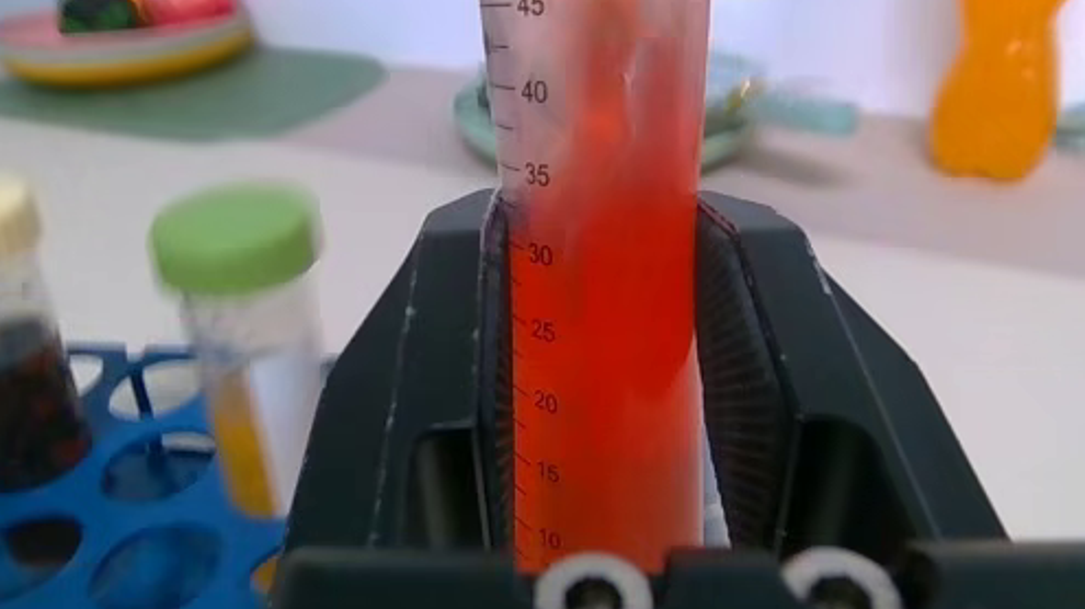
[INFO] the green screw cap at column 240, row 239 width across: 3cm.
